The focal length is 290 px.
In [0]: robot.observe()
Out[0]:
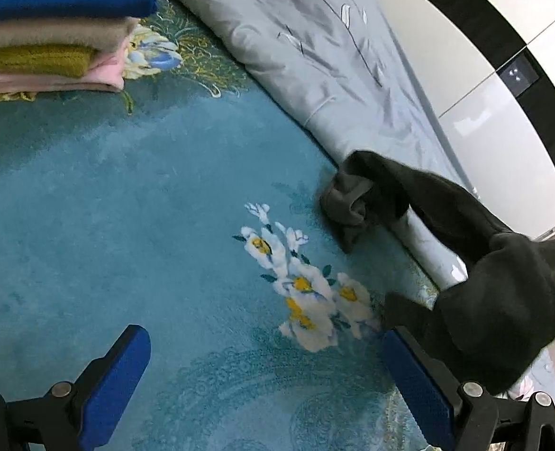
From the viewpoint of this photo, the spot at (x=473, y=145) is 116.1 centimetres away.
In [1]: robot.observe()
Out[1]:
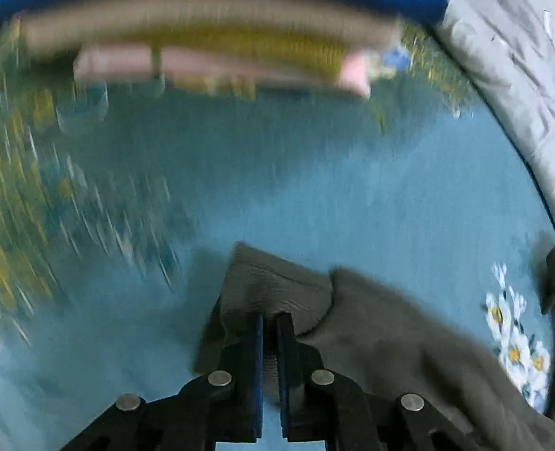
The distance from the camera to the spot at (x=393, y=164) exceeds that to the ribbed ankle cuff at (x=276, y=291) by 8.5 centimetres.
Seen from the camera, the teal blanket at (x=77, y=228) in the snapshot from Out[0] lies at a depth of 20.5 centimetres.
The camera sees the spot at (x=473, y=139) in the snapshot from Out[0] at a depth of 115.1 centimetres.
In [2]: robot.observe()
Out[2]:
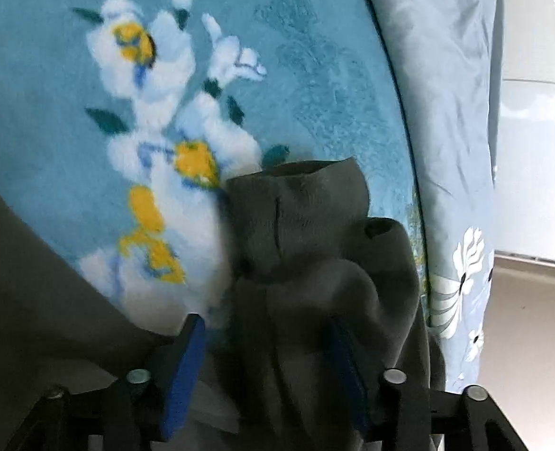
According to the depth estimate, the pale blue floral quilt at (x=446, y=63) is 27.8 centimetres from the camera.
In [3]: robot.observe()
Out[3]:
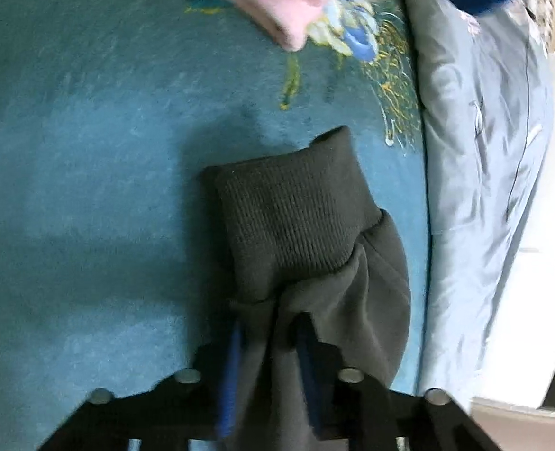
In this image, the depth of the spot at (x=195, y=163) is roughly 12.6 centimetres.
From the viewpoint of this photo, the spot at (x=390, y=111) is 27.6 centimetres away.
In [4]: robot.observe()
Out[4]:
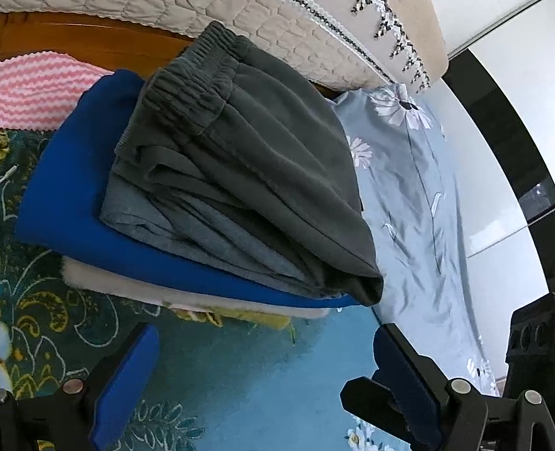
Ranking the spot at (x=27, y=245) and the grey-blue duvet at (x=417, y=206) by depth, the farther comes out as the grey-blue duvet at (x=417, y=206).
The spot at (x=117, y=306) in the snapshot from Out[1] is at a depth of 16.4 centimetres.
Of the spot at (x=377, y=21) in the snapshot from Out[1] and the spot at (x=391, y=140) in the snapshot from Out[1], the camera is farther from the spot at (x=391, y=140) in the snapshot from Out[1].
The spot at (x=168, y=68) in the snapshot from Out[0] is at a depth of 38.6 centimetres.
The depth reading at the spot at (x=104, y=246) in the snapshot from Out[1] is 17.5 centimetres.
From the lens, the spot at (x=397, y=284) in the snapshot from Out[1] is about 21.4 centimetres away.
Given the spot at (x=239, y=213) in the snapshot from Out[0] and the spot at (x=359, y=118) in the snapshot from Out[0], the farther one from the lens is the spot at (x=359, y=118) in the snapshot from Out[0].
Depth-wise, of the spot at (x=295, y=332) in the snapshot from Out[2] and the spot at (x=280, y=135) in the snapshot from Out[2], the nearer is the spot at (x=295, y=332) in the snapshot from Out[2].
